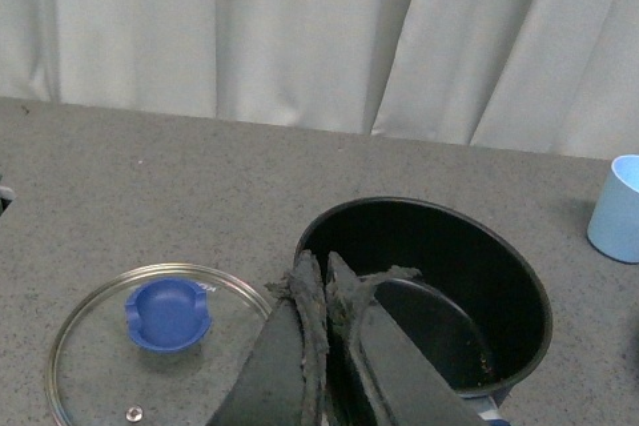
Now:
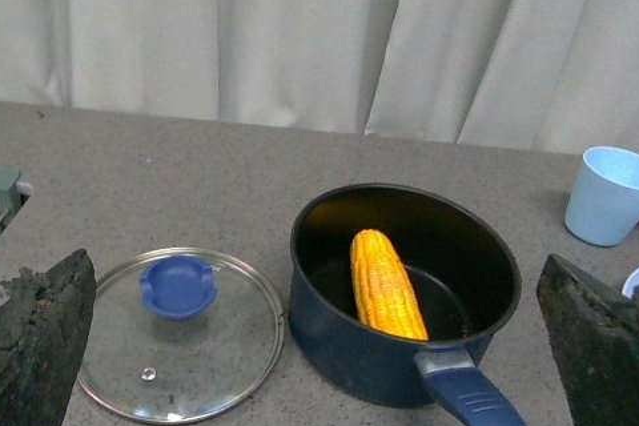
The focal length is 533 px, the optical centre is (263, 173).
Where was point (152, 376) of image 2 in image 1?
[138, 416]
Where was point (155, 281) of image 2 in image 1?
[143, 308]
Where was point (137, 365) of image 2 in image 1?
[123, 400]
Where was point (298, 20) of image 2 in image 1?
[303, 13]
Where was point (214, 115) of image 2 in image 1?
[212, 112]
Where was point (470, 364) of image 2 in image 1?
[496, 412]
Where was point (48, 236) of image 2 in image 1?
[29, 248]
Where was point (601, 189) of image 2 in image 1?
[630, 203]
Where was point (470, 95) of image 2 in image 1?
[485, 95]
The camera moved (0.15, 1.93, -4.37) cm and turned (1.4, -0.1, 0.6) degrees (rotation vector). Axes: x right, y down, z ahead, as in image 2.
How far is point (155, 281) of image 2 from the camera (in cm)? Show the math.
In image 1: (143, 308)
Lens distortion: small
With the camera's turn undone = (143, 308) rotated by (-1.4, 0.1, -0.6) degrees = (145, 323)
Disparity in y = 323 - 281 = 42 px
Pixels from centre = 323 - 173 = 150 px
Depth = (focal length * move down - pixels from centre * move ahead) / disparity = (533 * 1.93 - 150 * (-4.37)) / 42 = (1028.69 - (-655.5)) / 42 = 1684.19 / 42 = 40.1 cm
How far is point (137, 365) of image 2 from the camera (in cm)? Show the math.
In image 1: (123, 400)
Lens distortion: small
With the camera's turn undone = (123, 400) rotated by (-1.4, 0.1, -0.6) degrees = (125, 417)
Disparity in y = 417 - 365 = 52 px
Pixels from centre = 417 - 173 = 244 px
Depth = (focal length * move down - pixels from centre * move ahead) / disparity = (533 * 1.93 - 244 * (-4.37)) / 52 = (1028.69 - (-1066.28)) / 52 = 2094.97 / 52 = 40.3 cm
